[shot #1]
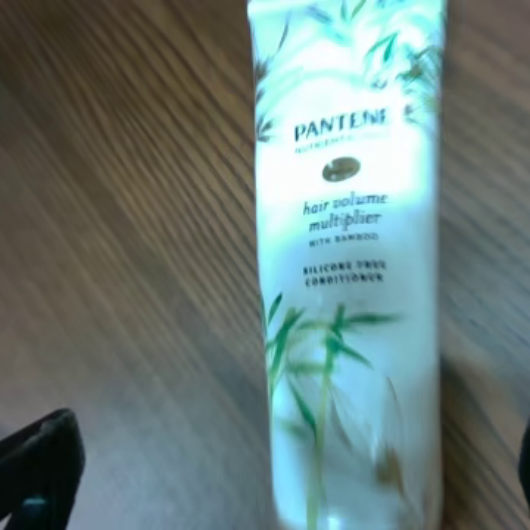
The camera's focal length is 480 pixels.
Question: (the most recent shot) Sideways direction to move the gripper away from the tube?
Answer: Left

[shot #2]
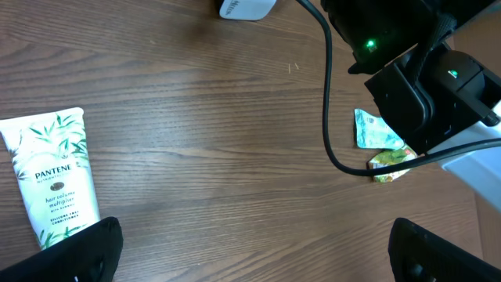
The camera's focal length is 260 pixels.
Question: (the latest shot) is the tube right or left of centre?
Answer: Left

